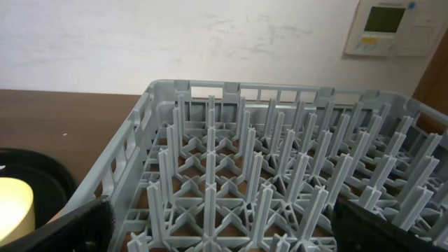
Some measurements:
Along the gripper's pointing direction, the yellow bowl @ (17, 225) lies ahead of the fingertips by 80 mm.
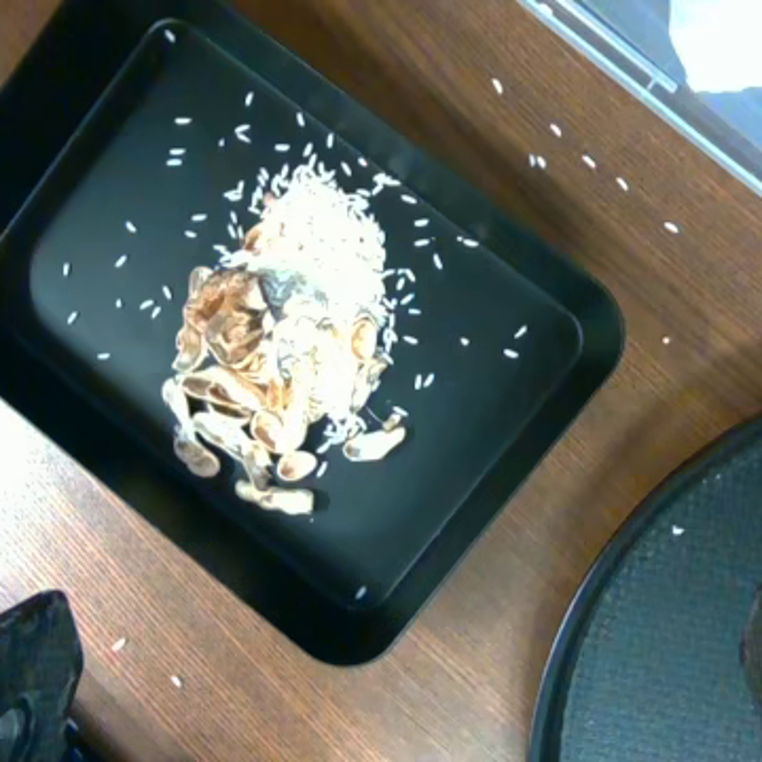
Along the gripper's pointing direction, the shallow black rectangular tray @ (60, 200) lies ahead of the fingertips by 259 mm.
